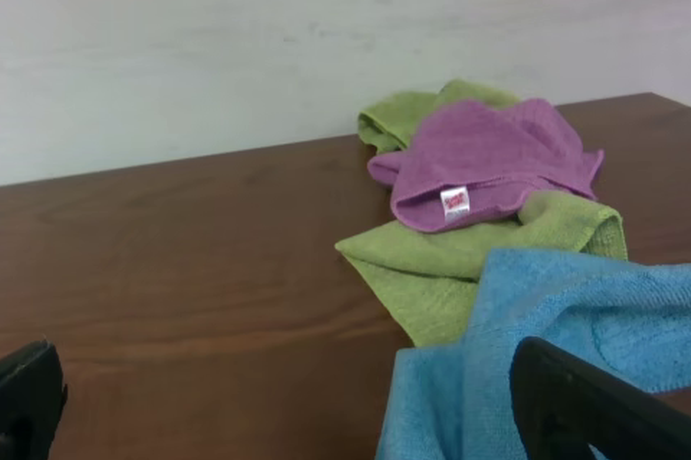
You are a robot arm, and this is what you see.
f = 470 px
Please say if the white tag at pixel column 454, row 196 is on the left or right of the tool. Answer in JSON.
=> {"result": "right"}
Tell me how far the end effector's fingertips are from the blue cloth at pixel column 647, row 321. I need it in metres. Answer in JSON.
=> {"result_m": 0.270}
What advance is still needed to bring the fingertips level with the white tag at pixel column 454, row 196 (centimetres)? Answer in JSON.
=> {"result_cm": 25.6}
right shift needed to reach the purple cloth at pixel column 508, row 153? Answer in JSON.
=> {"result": true}
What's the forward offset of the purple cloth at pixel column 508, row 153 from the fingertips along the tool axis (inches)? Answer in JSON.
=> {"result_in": 11.7}
